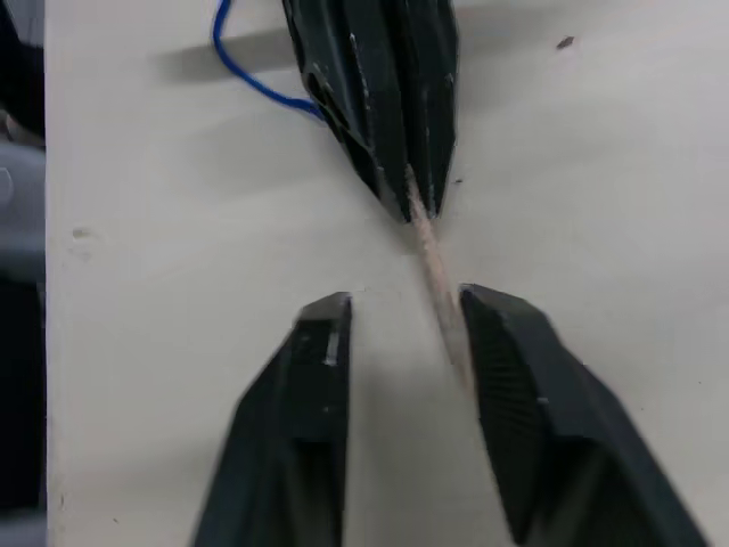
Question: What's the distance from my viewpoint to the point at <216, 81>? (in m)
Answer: 0.137m, roughly.

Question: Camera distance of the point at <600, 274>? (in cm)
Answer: 11.2cm or so.

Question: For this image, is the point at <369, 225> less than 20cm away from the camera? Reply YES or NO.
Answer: YES.

